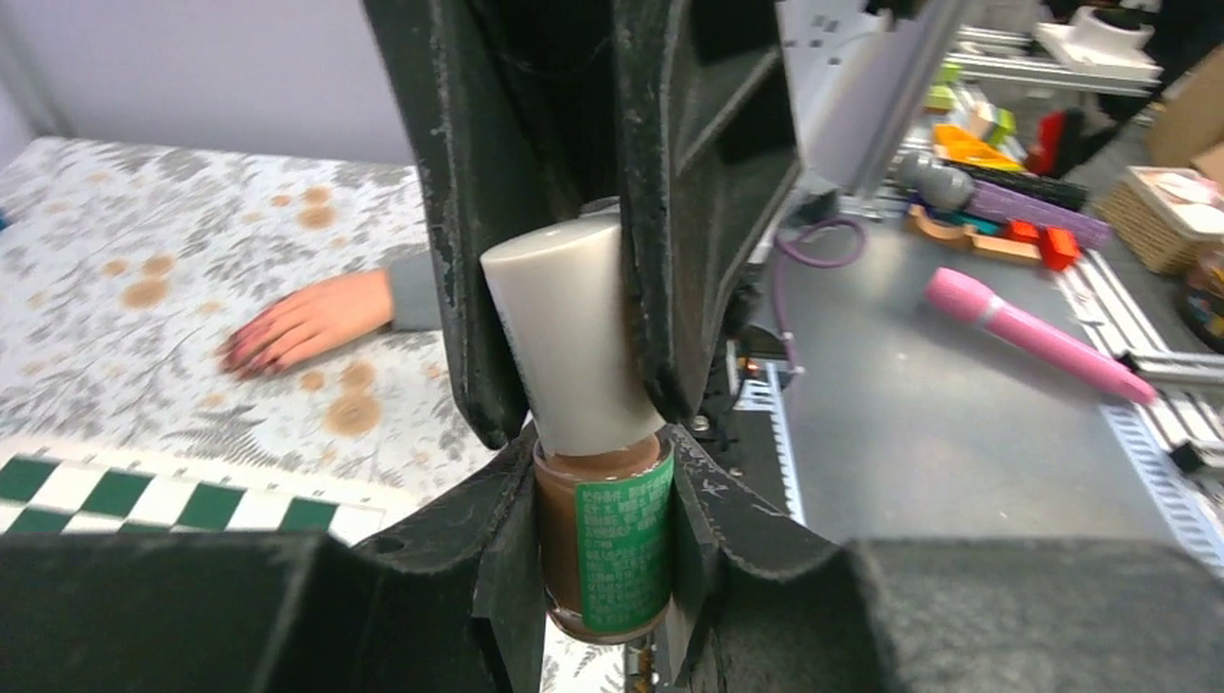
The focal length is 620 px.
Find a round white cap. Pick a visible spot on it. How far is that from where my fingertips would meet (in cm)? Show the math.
Where the fingertips would meet: at (605, 431), depth: about 14.9 cm
Round white cap: at (554, 267), depth: about 8.4 cm
Forward = object depth - fingertip depth = 8.4 - 14.9 = -6.5 cm
Right of the fingertips: about -0.6 cm
Down from the fingertips: about -3.0 cm
Straight-line distance = sqrt(forward^2 + right^2 + down^2) = sqrt((-6.5)^2 + (-0.6)^2 + (-3.0)^2) = 7.2 cm
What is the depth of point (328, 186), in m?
0.730
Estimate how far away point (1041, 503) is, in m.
0.543
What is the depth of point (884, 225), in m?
0.781
